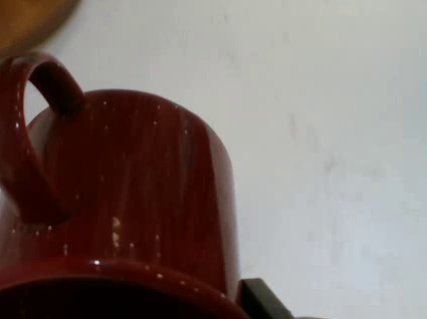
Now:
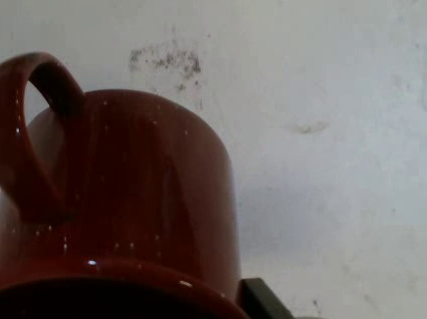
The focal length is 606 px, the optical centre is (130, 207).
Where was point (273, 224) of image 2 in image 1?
out of view
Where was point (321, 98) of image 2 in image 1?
[254, 241]
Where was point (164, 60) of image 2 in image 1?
hidden
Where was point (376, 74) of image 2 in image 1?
[299, 226]
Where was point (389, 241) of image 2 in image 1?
out of view
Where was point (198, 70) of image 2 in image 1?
hidden
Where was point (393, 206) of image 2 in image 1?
out of view
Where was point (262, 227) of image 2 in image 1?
out of view
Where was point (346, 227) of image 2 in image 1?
out of view
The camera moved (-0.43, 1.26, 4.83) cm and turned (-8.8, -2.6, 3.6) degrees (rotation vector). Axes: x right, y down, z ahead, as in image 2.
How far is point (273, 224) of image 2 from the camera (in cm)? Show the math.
Same point in image 1: out of view, so can't triangulate
Depth ≈ 27.2 cm
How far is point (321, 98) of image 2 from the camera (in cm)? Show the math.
Same point in image 1: (254, 241)
Lens distortion: small
Without the rotation = (254, 241) rotated by (8.8, 2.6, -3.6) degrees = (283, 139)
Disparity in y = 139 - 98 = 41 px
Pixels from centre = 139 - 207 = -68 px
Depth = (focal length × move down - pixels from centre × move ahead) / disparity = (606 × 1.26 - (-68) × 4.83) / 41 = (763.56 - (-328.44)) / 41 = 1092 / 41 = 26.6 cm
